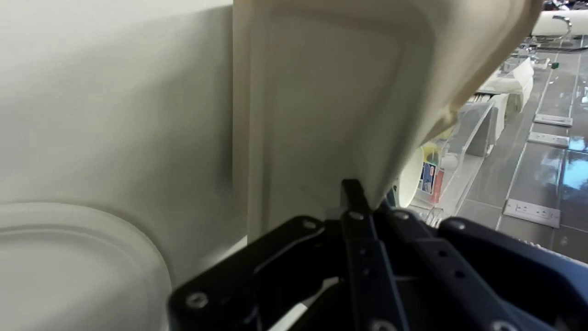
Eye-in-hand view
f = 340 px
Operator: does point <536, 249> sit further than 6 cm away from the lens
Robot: Yes
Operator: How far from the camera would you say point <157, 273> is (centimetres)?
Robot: About 27.8 cm
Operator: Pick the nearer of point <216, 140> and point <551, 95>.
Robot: Point <216, 140>
